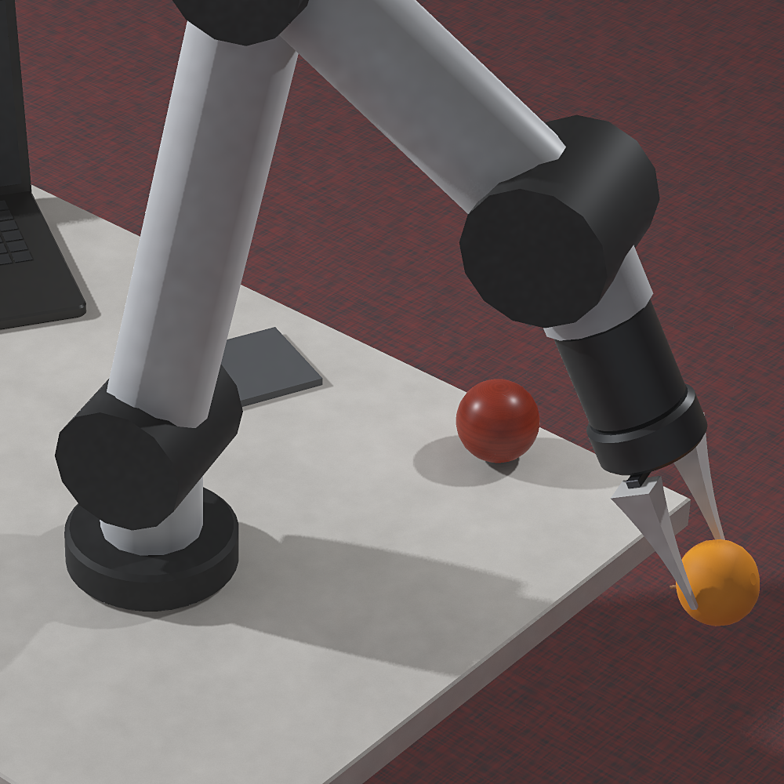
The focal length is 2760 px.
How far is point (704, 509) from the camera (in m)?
1.957
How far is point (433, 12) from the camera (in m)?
4.839
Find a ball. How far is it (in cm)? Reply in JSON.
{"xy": [498, 420], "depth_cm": 222.9}
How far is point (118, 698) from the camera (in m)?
2.012
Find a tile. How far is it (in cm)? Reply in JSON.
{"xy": [266, 367], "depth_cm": 236.8}
